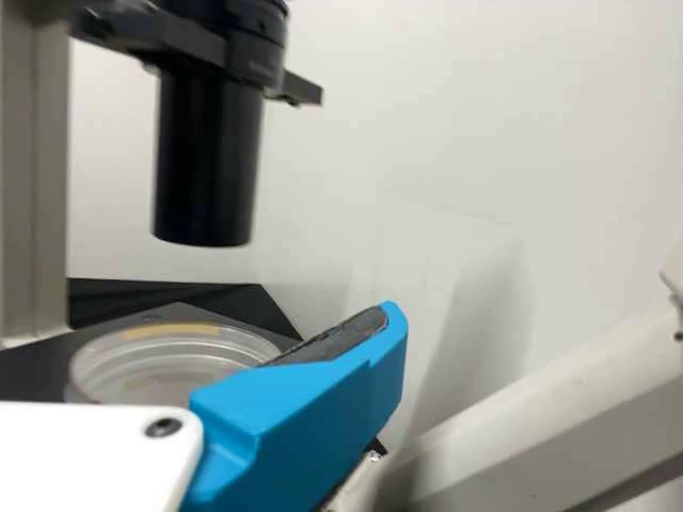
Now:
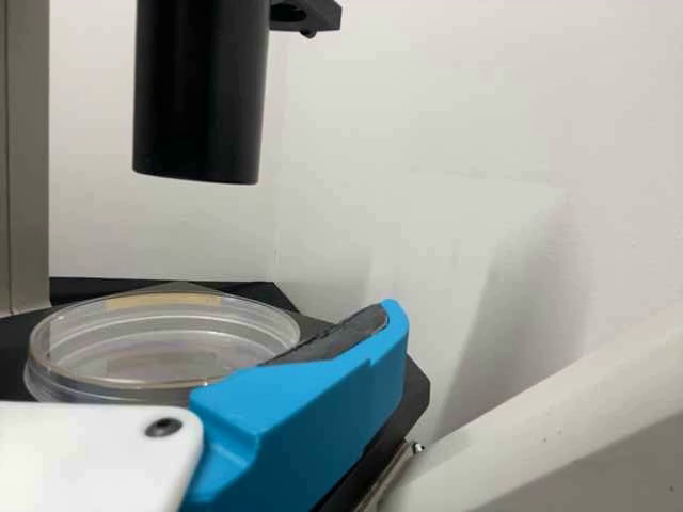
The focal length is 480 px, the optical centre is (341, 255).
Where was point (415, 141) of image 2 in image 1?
[402, 222]
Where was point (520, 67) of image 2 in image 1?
[489, 168]
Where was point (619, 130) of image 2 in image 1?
[569, 229]
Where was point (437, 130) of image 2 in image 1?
[420, 214]
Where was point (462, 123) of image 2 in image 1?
[442, 210]
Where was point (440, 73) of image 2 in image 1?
[423, 165]
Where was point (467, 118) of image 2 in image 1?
[447, 207]
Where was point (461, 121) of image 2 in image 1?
[441, 208]
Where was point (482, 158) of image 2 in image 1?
[460, 242]
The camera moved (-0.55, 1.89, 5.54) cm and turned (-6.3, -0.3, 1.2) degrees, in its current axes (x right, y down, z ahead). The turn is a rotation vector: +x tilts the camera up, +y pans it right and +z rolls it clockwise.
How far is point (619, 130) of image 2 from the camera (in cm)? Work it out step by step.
In image 1: (569, 229)
Lens distortion: small
Without the rotation = (569, 229) rotated by (6.3, 0.3, -1.2) degrees = (574, 170)
Shift in x = 574 - 619 = -45 px
Pixels from centre = 574 - 341 = 233 px
Depth = (focal length * move right - pixels from centre * move ahead) / shift = (480 * (-0.55) - 233 * 5.54) / (-45) = (-264 - 1290.82) / (-45) = -1554.82 / (-45) = 34.6 cm
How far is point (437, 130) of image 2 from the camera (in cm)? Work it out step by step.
In image 1: (420, 214)
Lens distortion: small
Without the rotation = (420, 214) rotated by (6.3, 0.3, -1.2) degrees = (422, 158)
Shift in y = 158 - 130 = 28 px
Pixels from centre = 158 - 255 = -97 px
Depth = (focal length * move down - pixels from centre * move ahead) / shift = (480 * 1.89 - (-97) * 5.54) / 28 = (907.2 - (-537.38)) / 28 = 1444.58 / 28 = 51.6 cm
